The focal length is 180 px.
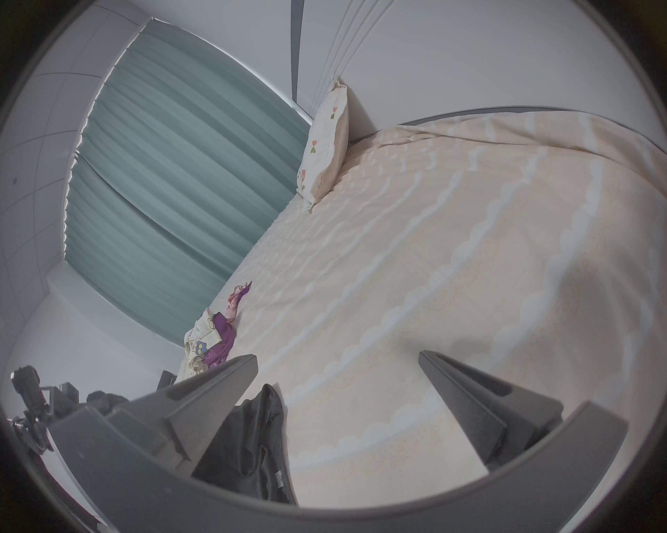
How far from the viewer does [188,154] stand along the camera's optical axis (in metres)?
1.09

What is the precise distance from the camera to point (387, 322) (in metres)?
0.16

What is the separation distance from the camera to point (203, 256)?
1552 millimetres

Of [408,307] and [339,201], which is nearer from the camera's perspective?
[408,307]

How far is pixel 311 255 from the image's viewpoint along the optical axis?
0.37 metres

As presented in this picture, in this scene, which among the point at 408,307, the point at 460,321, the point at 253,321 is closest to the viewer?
the point at 460,321

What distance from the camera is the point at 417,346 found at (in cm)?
12.7

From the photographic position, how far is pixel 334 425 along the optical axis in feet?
0.43

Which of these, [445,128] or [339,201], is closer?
[445,128]

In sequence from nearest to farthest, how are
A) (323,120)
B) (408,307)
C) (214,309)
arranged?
(408,307)
(323,120)
(214,309)

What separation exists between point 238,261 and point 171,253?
71.6 centimetres

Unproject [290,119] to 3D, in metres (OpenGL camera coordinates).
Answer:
(-0.342, 1.202, -1.189)

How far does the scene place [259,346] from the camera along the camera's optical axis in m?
0.32

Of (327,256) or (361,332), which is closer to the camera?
(361,332)

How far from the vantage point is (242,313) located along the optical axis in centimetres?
52.9

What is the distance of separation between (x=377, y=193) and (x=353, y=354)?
0.29 metres

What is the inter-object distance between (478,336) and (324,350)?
15.6 cm

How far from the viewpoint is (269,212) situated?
1.52 m

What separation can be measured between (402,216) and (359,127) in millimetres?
587

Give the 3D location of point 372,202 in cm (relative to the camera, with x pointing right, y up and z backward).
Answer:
(7.5, 12.1, -32.0)

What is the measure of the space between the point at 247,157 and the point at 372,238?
151.9 cm

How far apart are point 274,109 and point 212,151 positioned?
2.003 ft

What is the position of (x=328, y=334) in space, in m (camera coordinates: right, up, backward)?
(-0.005, -0.083, -0.211)
